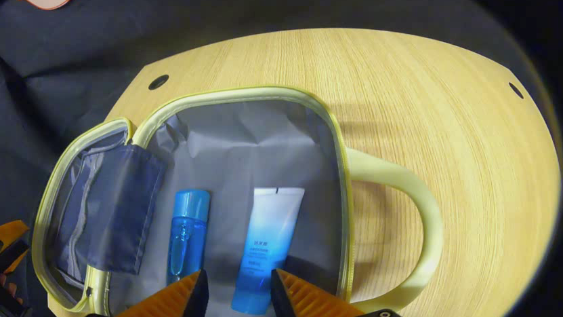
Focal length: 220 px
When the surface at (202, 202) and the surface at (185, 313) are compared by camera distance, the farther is the surface at (202, 202).
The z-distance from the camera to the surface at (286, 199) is 19.0 centimetres.
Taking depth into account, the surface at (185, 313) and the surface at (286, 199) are 13.4 centimetres apart.
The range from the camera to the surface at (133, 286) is 15.3 centimetres.
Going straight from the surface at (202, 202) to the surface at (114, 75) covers 55.1 centimetres.
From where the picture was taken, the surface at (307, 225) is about 18.6 centimetres away.
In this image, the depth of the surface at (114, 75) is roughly 44.2 centimetres.
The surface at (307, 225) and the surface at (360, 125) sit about 14.1 centimetres from each other.
